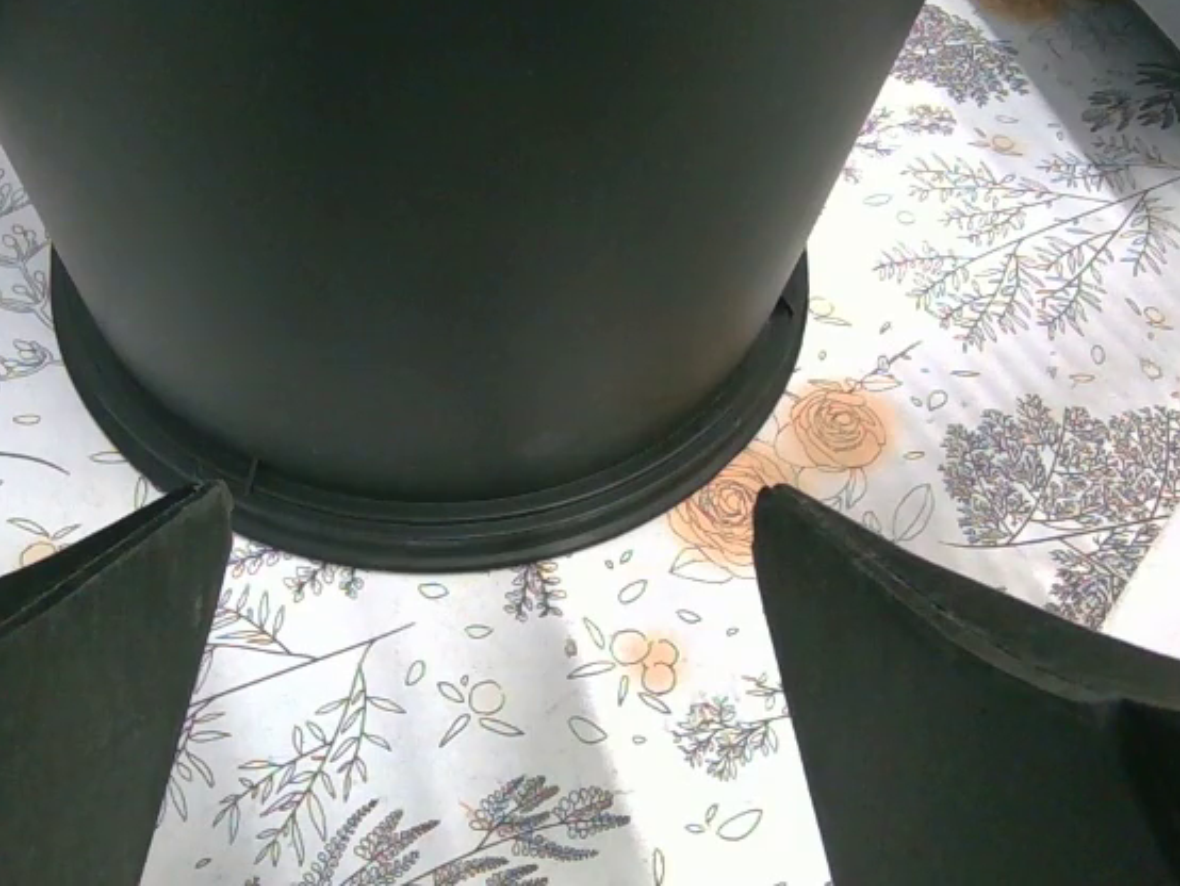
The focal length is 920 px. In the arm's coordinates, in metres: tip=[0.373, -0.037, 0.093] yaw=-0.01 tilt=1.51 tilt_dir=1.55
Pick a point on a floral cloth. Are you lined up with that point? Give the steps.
Floral cloth: at (505, 727)
Going straight down, the gripper lands at: (480, 673)
Offset right in the picture ≈ 0.006 m
Offset up in the picture ≈ -0.013 m
Picture right, in the arm's axes = (cos(yaw), sin(yaw)) = (cos(-0.01), sin(-0.01)) = (1.000, -0.010)
Picture up, in the arm's axes = (-sin(yaw), cos(yaw)) = (0.010, 1.000)
Move = offset right × picture right + offset up × picture up = 0.006 × (1.000, -0.010) + (-0.013) × (0.010, 1.000) = (0.006, -0.013) m
New position = tip + move = (0.373, -0.037) + (0.006, -0.013) = (0.379, -0.050) m
Distance to move = √(0.006² + (-0.013)²) = 0.014 m
Lined up (within 0.02 m)? 0.014 < 0.02, so yes
